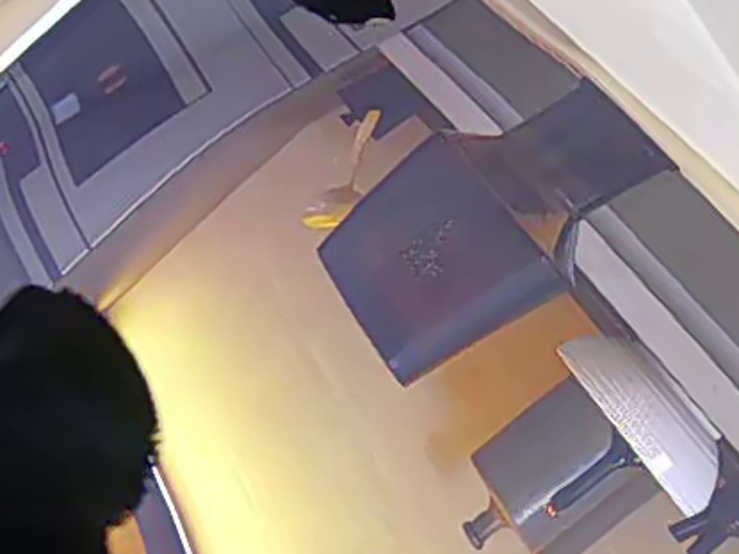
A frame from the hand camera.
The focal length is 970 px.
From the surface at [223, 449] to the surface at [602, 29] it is 408 millimetres.
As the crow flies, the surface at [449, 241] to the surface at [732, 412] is 259 millimetres.
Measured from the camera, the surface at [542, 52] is 784 millimetres away.
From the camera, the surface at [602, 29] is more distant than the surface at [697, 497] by 141 millimetres.
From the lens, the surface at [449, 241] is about 734 millimetres away.
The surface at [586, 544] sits 558 millimetres from the camera.
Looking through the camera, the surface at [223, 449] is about 746 millimetres away.
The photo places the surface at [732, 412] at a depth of 553 millimetres.
